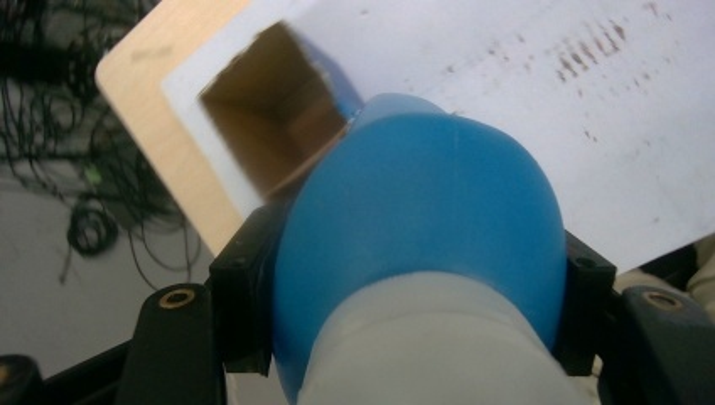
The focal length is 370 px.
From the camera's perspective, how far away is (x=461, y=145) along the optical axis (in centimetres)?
8.0

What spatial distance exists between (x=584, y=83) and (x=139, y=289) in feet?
5.14

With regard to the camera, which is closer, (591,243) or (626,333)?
(626,333)

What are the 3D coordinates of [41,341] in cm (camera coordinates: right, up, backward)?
(-138.0, -60.3, -158.3)

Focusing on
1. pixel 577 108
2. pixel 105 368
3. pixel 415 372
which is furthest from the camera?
pixel 577 108

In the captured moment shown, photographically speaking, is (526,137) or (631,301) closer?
(631,301)

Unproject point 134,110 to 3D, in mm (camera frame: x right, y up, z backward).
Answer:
(-315, 131, -511)

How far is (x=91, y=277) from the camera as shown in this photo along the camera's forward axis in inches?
57.12

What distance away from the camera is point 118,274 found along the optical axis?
1418mm

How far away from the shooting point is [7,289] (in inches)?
61.26

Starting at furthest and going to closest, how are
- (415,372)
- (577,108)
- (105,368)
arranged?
1. (577,108)
2. (105,368)
3. (415,372)

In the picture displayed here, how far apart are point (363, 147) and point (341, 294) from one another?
0.03m

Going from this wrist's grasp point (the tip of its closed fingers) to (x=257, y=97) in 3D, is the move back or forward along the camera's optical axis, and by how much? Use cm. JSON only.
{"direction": "forward", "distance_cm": 27.2}

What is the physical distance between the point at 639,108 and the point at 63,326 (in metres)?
2.03

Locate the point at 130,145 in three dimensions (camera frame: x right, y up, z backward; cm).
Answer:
(-79.3, 20.0, -126.9)

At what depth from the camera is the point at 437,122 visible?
3.25 inches

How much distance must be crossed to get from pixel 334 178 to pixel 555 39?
411 mm

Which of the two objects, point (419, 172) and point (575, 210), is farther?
point (575, 210)

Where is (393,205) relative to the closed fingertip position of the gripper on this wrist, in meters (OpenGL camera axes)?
(-0.002, 0.007, 0.039)

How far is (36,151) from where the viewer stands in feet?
4.46

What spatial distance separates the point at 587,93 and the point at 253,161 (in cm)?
35.6

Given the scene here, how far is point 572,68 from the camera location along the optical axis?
0.39 m

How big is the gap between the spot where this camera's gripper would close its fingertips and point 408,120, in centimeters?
4.0

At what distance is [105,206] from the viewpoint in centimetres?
135.2

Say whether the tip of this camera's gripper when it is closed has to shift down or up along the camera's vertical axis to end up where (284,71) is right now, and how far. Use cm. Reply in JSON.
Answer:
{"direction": "up", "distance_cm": 14.1}

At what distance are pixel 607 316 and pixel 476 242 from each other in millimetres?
33

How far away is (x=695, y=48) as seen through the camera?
1.200 ft
